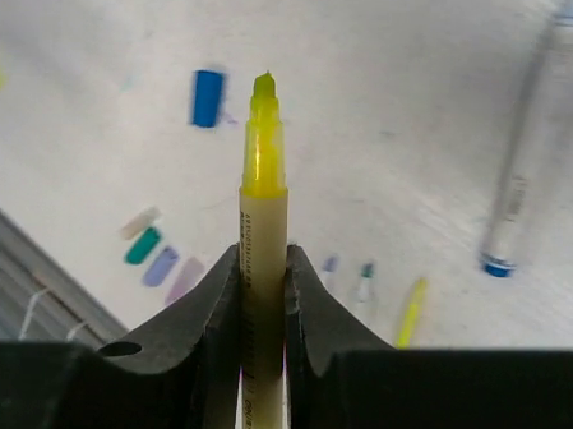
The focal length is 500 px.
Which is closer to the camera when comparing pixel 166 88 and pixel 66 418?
pixel 66 418

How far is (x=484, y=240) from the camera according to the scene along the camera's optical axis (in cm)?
24.5

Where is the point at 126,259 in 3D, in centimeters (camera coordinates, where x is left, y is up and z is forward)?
(11.1, -3.1, 34.9)

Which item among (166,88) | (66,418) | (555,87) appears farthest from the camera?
(166,88)

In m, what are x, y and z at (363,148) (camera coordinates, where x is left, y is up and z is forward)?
(-0.040, 0.034, 0.260)

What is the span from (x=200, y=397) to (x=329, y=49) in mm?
216

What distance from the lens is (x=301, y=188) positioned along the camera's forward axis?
0.282 metres

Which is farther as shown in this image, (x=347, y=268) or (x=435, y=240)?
(x=347, y=268)

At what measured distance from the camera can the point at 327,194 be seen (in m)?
0.276

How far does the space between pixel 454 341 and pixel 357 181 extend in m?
0.099

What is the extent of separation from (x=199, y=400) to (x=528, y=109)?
0.202m

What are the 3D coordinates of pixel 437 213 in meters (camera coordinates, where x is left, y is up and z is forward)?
(-0.076, 0.000, 0.251)

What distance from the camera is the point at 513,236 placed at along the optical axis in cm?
22.5

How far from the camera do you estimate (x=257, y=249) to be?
11.6cm

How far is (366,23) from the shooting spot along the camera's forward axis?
0.794 ft

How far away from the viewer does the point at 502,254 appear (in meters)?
0.228

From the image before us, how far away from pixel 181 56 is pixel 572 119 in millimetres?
209

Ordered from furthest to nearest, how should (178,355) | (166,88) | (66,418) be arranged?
(166,88) > (178,355) > (66,418)

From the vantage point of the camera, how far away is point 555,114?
20.7cm

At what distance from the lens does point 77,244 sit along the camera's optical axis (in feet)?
1.254

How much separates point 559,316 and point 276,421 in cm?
16.7

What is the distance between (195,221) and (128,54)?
0.114 meters

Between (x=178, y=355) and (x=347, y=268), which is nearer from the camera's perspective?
(x=178, y=355)
